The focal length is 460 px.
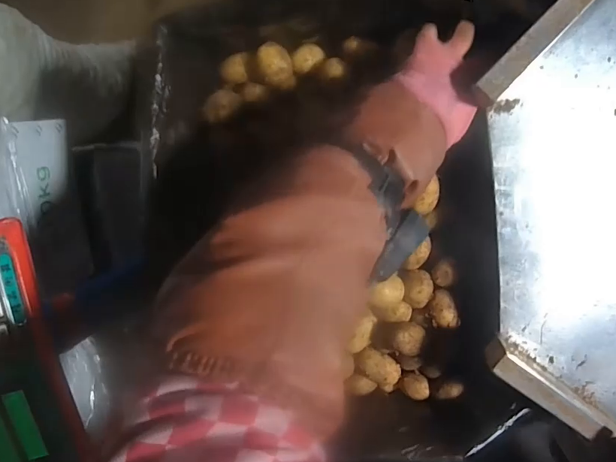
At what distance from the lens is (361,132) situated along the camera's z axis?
1.158 ft

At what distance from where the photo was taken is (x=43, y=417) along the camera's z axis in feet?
1.10

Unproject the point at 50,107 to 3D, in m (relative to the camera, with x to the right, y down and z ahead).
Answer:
(-0.561, -0.284, 0.876)

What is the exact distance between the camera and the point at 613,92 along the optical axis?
404 mm

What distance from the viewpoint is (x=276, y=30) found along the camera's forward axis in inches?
18.81

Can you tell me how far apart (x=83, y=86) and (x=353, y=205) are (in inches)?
38.17

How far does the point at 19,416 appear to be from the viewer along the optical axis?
319mm

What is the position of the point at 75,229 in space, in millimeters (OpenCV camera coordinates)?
(-342, -9, 619)

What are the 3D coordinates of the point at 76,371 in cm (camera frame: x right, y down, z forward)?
(-30.3, 17.4, 52.7)

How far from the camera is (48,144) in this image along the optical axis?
56.9cm

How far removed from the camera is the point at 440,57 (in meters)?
0.40

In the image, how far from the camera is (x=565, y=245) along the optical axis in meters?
0.44

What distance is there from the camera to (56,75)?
880 millimetres

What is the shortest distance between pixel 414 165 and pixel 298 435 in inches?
9.50
